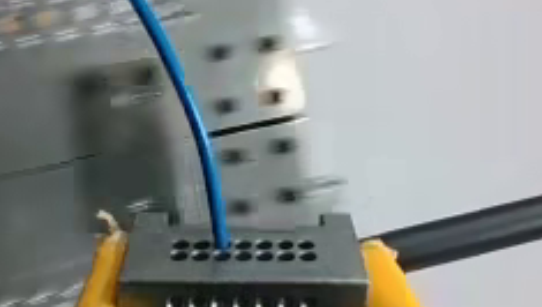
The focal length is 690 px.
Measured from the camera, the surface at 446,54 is 46 centimeters away.
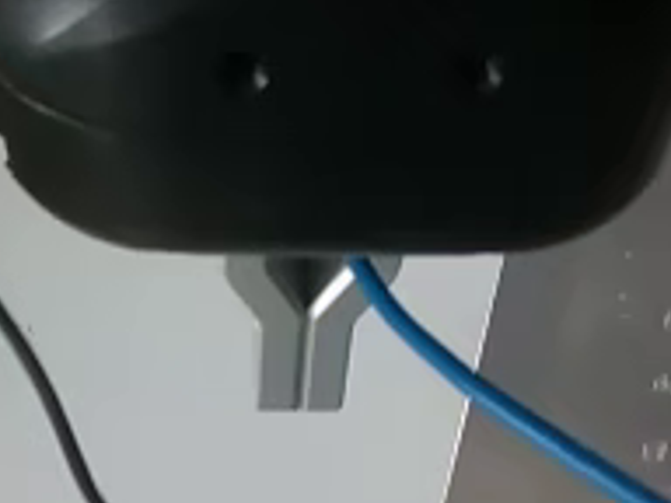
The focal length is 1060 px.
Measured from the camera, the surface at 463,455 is 30 centimeters away.
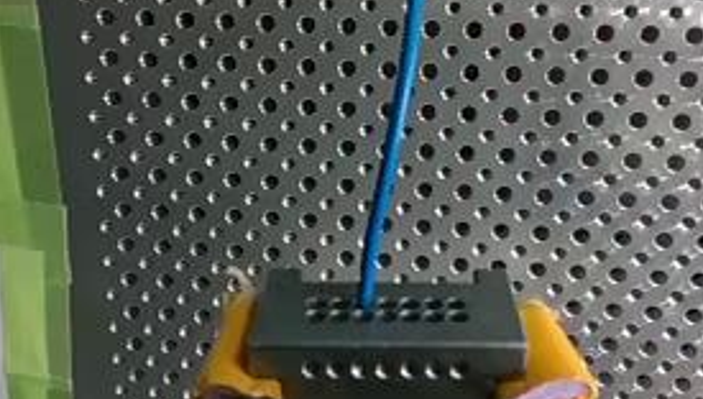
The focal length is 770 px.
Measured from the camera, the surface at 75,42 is 39 centimeters away.
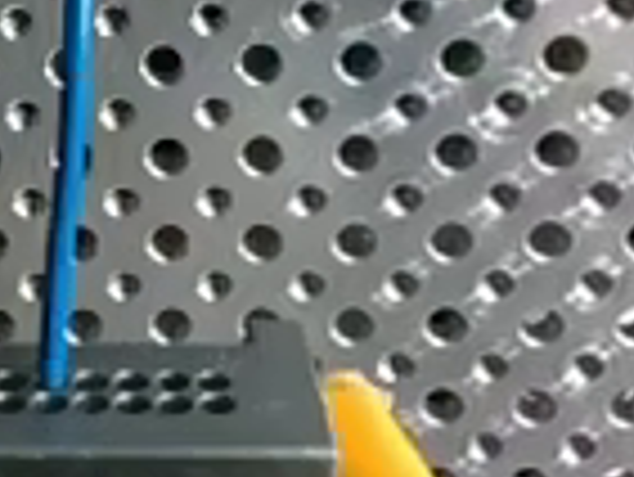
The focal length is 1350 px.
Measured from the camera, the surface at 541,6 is 28 centimeters away.
